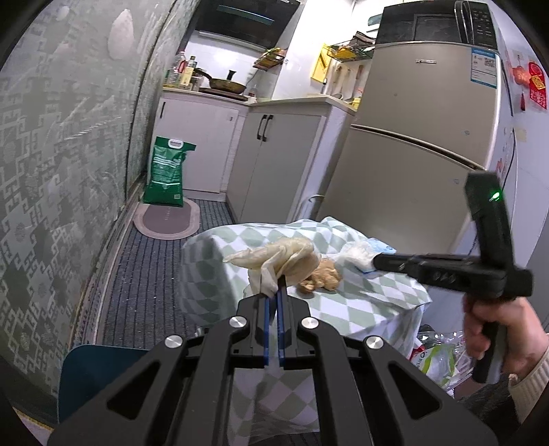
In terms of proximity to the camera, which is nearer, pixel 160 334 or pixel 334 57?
pixel 160 334

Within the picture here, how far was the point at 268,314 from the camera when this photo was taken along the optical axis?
0.091 metres

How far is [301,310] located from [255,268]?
3.8 cm

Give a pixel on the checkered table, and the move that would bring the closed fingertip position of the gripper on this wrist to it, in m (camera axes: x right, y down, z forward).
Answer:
(360, 298), offset (0.100, 0.045, 0.085)

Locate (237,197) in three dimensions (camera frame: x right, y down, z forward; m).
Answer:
(-0.205, -0.181, 1.212)

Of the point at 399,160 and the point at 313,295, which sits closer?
the point at 313,295

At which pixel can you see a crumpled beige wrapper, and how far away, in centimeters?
(278, 256), 11.5 centimeters

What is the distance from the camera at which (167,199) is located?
3.842 feet

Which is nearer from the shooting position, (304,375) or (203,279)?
(304,375)

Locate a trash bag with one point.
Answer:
(436, 360)

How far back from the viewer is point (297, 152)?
0.655 metres

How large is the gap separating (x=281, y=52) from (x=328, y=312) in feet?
5.223

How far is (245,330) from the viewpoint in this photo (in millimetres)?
78

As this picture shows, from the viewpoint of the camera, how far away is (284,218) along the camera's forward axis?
703mm

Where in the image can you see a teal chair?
[86,371]

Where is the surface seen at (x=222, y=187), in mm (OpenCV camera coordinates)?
(-351, -288, 1440)

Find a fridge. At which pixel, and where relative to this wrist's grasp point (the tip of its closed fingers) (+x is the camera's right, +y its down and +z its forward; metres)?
(422, 144), offset (0.307, -0.206, 0.197)

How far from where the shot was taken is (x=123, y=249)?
28.75 inches

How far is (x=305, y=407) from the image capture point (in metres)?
0.151

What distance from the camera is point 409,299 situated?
0.225 metres

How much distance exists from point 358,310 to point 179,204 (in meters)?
1.251

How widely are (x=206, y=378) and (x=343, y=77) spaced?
63.80 inches
